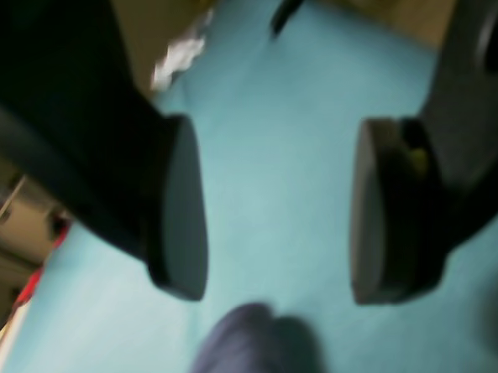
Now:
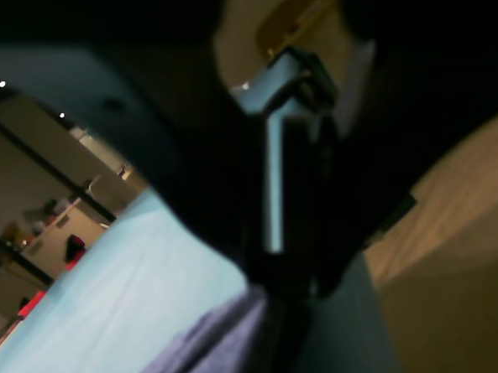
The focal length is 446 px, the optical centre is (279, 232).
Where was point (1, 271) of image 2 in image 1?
out of view
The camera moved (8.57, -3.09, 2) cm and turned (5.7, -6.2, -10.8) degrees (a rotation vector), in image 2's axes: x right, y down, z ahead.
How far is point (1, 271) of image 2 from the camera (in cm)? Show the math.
In image 1: out of view, so can't triangulate
Depth by eye ≈ 372.2 cm
